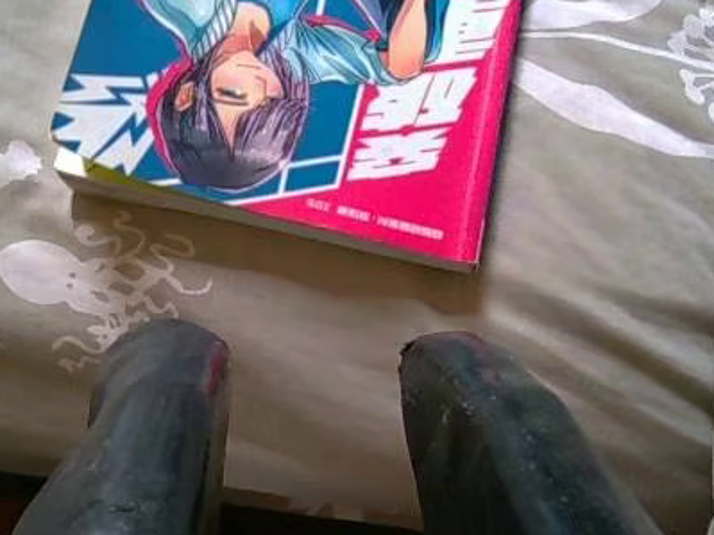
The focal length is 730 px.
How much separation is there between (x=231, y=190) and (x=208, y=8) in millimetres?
68

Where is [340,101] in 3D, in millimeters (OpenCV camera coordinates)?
(-7, -56, 250)

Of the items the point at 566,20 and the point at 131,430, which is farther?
the point at 566,20

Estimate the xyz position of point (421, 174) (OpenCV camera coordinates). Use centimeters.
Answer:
(2.1, -3.1, 24.6)

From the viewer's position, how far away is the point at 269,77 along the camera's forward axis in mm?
249

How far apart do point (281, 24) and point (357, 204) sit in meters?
0.071

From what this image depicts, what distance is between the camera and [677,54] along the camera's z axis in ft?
0.883

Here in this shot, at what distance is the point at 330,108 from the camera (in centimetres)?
24.9

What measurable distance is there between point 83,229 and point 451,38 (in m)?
0.144

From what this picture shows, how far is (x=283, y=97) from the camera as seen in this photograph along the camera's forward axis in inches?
9.77

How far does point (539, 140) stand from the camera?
25.8 cm

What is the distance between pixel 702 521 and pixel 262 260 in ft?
0.589

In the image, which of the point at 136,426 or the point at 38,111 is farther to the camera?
the point at 38,111

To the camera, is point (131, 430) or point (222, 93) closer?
point (131, 430)

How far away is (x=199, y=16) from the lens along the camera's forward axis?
0.251 metres

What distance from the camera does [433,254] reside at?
0.239 m

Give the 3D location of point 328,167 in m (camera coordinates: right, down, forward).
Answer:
(-0.011, -0.033, 0.244)

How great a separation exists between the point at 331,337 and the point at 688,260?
12.1 cm

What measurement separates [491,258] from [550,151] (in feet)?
0.142

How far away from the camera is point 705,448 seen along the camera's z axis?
248 millimetres

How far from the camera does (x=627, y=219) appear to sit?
25.3cm
